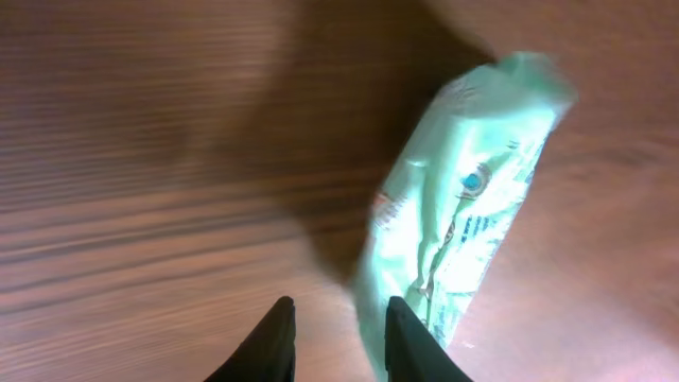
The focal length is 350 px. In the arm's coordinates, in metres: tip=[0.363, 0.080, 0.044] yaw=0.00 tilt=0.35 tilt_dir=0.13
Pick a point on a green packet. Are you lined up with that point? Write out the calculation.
Green packet: pixel (451, 195)
Spot straight below the gripper: (292, 227)
Offset right in the picture ≈ 0.048 m
Offset up in the picture ≈ 0.022 m
Picture right, in the arm's axes = (cos(yaw), sin(yaw)) = (cos(0.00), sin(0.00)) = (1.000, 0.000)
Picture up, in the arm's axes = (-sin(yaw), cos(yaw)) = (0.000, 1.000)
Move = offset right · picture right + offset up · picture up = 0.048 · (1.000, 0.000) + 0.022 · (0.000, 1.000) = (0.048, 0.022) m
Target = tip + move = (0.363, 0.080) + (0.048, 0.022) = (0.411, 0.102) m
Length of the move = √(0.048² + 0.022²) = 0.053 m
Lined up (within 0.02 m)? 0.053 ≥ 0.02, so no
